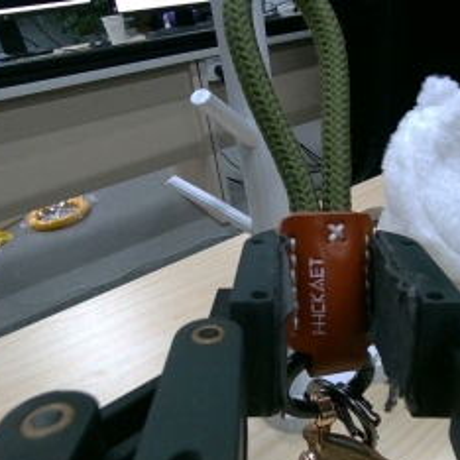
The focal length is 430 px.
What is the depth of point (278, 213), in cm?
21.8
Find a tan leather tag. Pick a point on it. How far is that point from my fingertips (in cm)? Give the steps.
Where the fingertips would meet: at (331, 264), depth ~ 11.4 cm
Tan leather tag: at (331, 236), depth ~ 9.5 cm
Ahead = object depth - fingertip depth = 9.5 - 11.4 = -1.9 cm
Right of the fingertips ~ -0.2 cm
Down from the fingertips ~ -0.7 cm
Total distance = sqrt(ahead**2 + right**2 + down**2) = sqrt((-1.9)**2 + (-0.2)**2 + (-0.7)**2) = 2.0 cm
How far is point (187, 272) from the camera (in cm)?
44.9
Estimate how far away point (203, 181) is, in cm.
197.0
